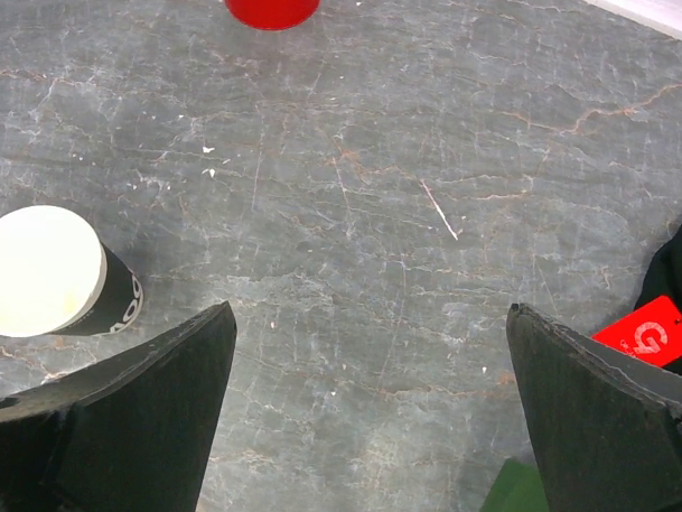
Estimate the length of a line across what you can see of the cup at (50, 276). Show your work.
Actual span ~ 8.6 cm
Edges: (49, 206), (52, 333)
Span in the image = sqrt((52 - 49)**2 + (333 - 206)**2) = 127 px
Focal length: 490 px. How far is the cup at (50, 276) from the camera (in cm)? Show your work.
Depth = focal length * actual span / span in the image = 490 * 8.6 / 127 = 33.2 cm
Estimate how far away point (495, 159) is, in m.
0.485
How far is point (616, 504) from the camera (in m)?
0.083
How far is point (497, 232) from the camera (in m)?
0.463
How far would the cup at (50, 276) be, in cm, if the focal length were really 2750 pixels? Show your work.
Depth = focal length * actual span / span in the image = 2750 * 8.6 / 127 = 186.2 cm
